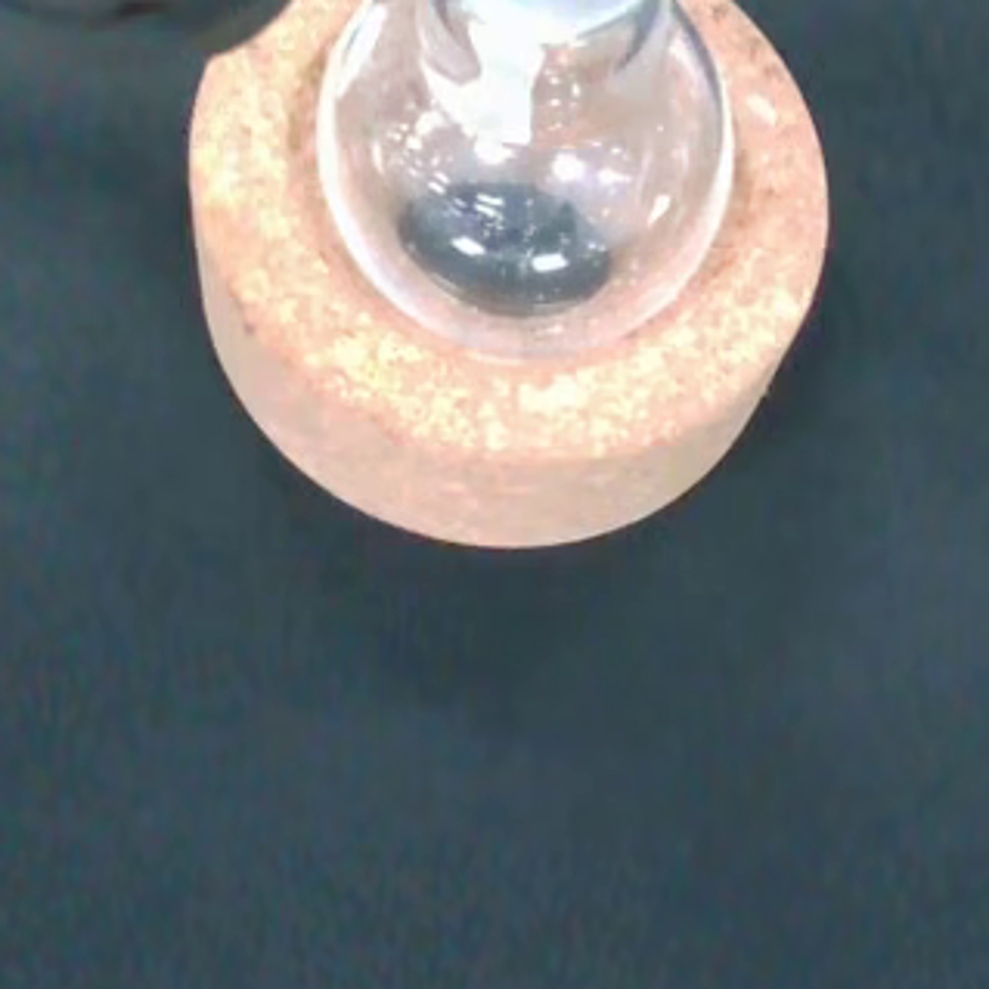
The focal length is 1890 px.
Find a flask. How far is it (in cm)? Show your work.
Position in the image: (525, 147)
Endpoints: (320, 105), (727, 105)
Size in pixels = 727 - 320 = 407 px
Real size: about 4.8 cm
Distance = focal length * real size / size in pixels = 1890 * 4.8 / 407 = 22.3 cm
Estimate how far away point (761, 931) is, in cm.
23.9
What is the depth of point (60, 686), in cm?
23.1
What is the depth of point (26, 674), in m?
0.231
